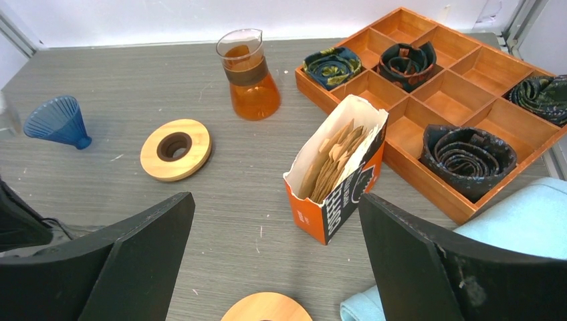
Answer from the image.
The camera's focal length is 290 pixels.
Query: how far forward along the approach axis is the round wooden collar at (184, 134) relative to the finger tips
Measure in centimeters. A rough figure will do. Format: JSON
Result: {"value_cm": 27}
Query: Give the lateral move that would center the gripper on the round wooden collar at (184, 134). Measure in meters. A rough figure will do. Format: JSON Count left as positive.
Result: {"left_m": 0.16}
